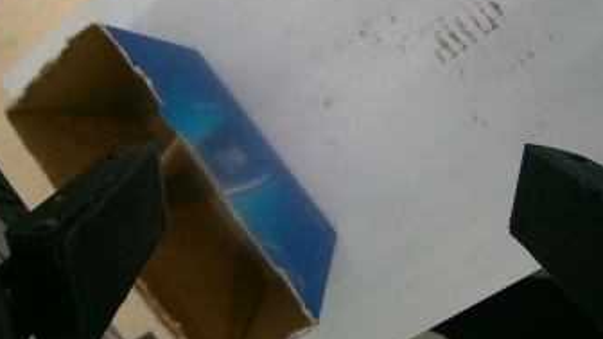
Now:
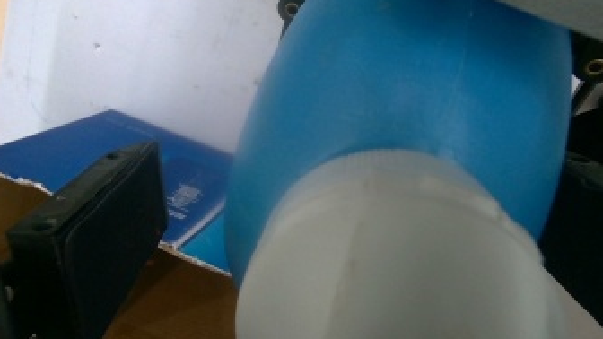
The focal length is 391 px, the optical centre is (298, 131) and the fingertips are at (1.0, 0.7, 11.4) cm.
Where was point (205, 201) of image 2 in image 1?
[249, 171]
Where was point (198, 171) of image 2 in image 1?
[245, 142]
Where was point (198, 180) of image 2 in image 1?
[245, 150]
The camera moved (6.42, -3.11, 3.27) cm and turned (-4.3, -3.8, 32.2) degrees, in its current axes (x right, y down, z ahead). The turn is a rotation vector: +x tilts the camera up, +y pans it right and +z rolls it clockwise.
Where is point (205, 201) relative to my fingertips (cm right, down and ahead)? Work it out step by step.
Match in image 1: (249, 171)
Lens distortion: small
Corrected for the turn = (249, 171) rotated by (4.3, 3.8, -32.2) degrees = (295, 156)
Parallax in x = 295 − 205 = 90 px
Pixels from centre = 295 − 298 = -3 px
Depth = (focal length × move right − pixels from centre × move ahead) / parallax = (391 × 6.42 − (-3) × 3.27) / 90 = (2510.22 − (-9.81)) / 90 = 2520.03 / 90 = 28.0 cm
Right of the camera = (x − centre x) × depth / focal length = (205 − 298) × 28.0 / 391 = -6.7 cm
Down from the camera = (y − centre y) × depth / focal length = (201 − 131) × 28.0 / 391 = 5.0 cm
Offset = (right, down, depth) − fingertips = (-6.7, 5.0, 28.0) − (1.0, 0.7, 11.4) = (-7.7, 4.3, 16.6) cm
Would closing now pinch that exact spot? no
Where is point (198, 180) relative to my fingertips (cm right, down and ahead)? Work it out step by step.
Match in image 1: (245, 150)
Lens distortion: small
Corrected for the turn = (245, 150) rotated by (4.3, 3.8, -32.2) degrees = (280, 140)
Parallax in x = 280 − 198 = 82 px
Pixels from centre = 280 − 298 = -18 px
Depth = (focal length × move right − pixels from centre × move ahead) / parallax = (391 × 6.42 − (-18) × 3.27) / 82 = (2510.22 − (-58.86)) / 82 = 2569.08 / 82 = 31.3 cm
Right of the camera = (x − centre x) × depth / focal length = (198 − 298) × 31.3 / 391 = -8.0 cm
Down from the camera = (y − centre y) × depth / focal length = (180 − 131) × 31.3 / 391 = 3.9 cm
Offset = (right, down, depth) − fingertips = (-8.0, 3.9, 31.3) − (1.0, 0.7, 11.4) = (-9.0, 3.2, 19.9) cm
Would closing now pinch that exact spot? no
